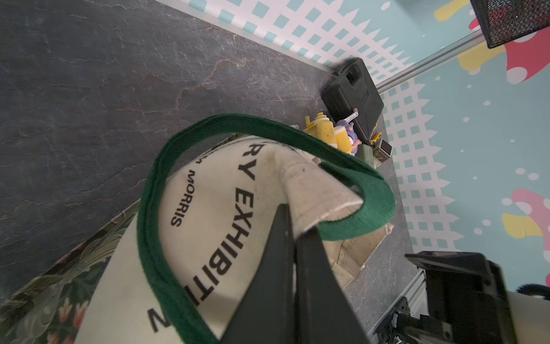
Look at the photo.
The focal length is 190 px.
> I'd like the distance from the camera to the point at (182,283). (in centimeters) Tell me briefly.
The distance between the lens and the point at (182,283) is 10.9 centimeters.
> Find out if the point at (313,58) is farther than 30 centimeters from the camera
Yes.
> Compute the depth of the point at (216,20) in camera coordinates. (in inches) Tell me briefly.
The point at (216,20) is at a depth of 16.7 inches.
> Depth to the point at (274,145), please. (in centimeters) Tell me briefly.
The distance from the camera to the point at (274,145) is 12.5 centimeters.
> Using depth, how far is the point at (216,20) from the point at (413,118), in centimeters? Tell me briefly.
The real-world distance between the point at (216,20) and the point at (413,118) is approximately 77.2 centimeters.
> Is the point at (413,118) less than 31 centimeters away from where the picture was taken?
No.
